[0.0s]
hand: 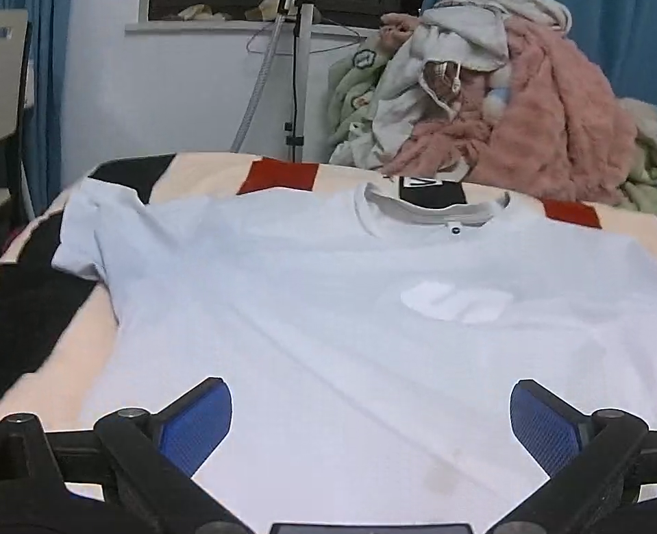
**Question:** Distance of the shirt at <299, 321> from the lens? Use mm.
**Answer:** 394

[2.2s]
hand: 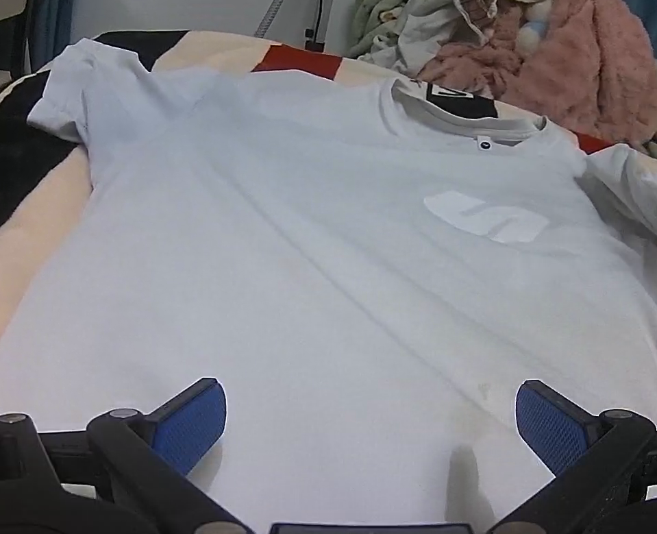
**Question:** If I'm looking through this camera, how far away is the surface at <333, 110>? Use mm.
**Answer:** 463

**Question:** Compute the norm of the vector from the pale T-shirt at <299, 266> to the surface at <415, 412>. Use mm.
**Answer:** 106

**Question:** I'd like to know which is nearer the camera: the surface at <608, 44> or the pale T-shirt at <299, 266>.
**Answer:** pale T-shirt at <299, 266>

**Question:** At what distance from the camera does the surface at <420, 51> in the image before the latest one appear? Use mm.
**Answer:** 1241

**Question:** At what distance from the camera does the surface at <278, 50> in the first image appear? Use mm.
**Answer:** 1550

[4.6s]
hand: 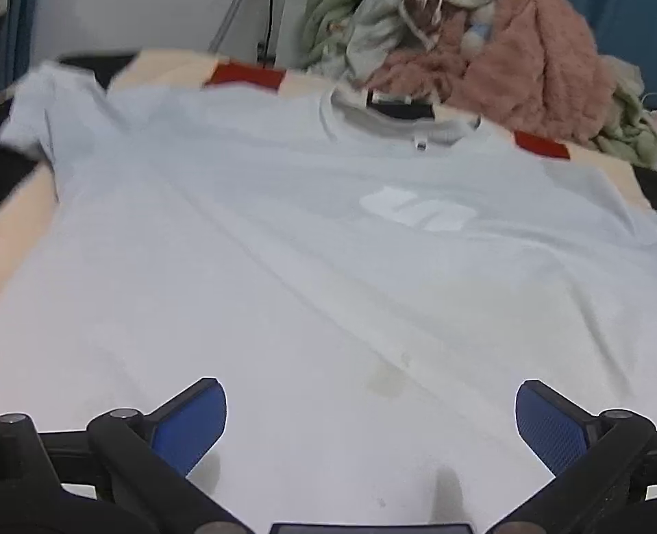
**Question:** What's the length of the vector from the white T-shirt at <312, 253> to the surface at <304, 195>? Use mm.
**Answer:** 78

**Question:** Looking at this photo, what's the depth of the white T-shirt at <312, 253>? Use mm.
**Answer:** 343

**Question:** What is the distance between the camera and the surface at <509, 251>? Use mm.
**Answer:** 385

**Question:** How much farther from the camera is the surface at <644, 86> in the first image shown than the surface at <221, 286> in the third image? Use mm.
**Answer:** 1323

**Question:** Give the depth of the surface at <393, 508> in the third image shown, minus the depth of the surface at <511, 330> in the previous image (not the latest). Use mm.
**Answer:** -82

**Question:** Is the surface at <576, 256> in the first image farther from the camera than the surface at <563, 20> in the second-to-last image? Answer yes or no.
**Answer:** no

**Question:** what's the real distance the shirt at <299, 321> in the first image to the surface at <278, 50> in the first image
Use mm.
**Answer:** 1382

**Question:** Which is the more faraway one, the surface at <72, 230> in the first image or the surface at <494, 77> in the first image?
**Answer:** surface at <494, 77> in the first image

